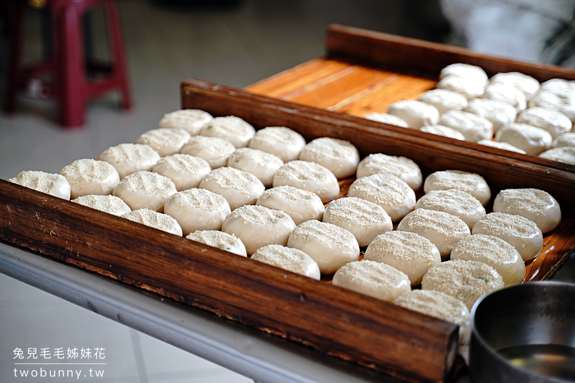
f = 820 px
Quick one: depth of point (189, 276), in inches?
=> In camera coordinates, point (189, 276) has a depth of 27.9 in.
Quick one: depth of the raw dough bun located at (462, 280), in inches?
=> In camera coordinates, the raw dough bun located at (462, 280) has a depth of 28.6 in.
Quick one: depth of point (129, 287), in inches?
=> In camera coordinates, point (129, 287) has a depth of 29.3 in.
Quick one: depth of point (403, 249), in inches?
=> In camera coordinates, point (403, 249) has a depth of 30.3 in.
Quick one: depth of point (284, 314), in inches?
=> In camera coordinates, point (284, 314) has a depth of 26.6 in.
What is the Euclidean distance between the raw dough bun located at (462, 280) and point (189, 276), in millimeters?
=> Straight-line distance, the raw dough bun located at (462, 280) to point (189, 276): 241 mm.
